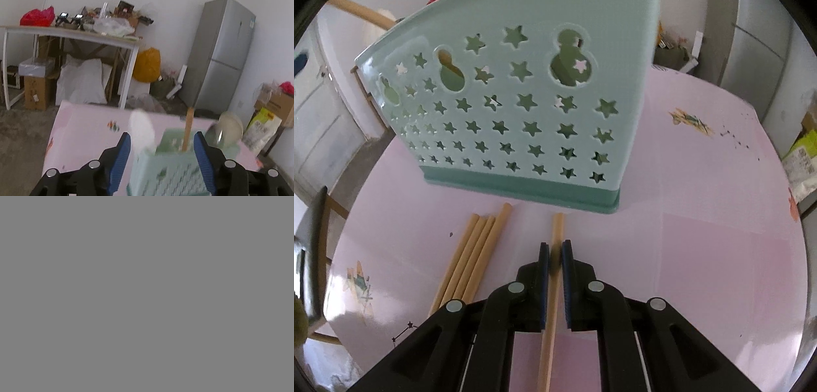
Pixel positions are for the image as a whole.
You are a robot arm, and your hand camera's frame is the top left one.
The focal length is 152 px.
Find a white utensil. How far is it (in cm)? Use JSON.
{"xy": [142, 131], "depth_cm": 18.4}
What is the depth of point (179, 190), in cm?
23.2
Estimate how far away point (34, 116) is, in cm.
93.0
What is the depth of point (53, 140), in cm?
29.8
